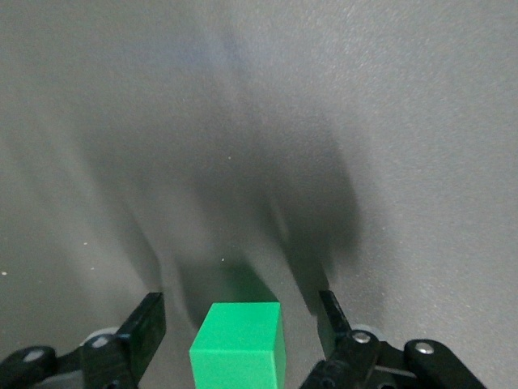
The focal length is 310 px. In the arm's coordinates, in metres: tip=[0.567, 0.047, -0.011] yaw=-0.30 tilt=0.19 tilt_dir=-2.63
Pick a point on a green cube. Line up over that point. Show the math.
Green cube: at (238, 352)
Going straight down, the gripper lands at: (241, 316)
Offset right in the image: about 0.007 m
Offset up in the image: about 0.012 m, ignoring height (the point only appears below the landing spot because of the viewpoint)
Image right, in the arm's axes = (cos(yaw), sin(yaw)) = (cos(-0.30), sin(-0.30)) = (0.955, -0.296)
Image up, in the arm's axes = (-sin(yaw), cos(yaw)) = (0.296, 0.955)
Move = offset right * image right + offset up * image up = 0.007 * (0.955, -0.296) + 0.012 * (0.296, 0.955) = (0.010, 0.009) m
New position = tip + move = (0.567, 0.047) + (0.010, 0.009) = (0.577, 0.056) m
Length of the move = sqrt(0.010^2 + 0.009^2) = 0.013 m
Lined up before the move (within 0.02 m)? 0.013 < 0.02, so yes
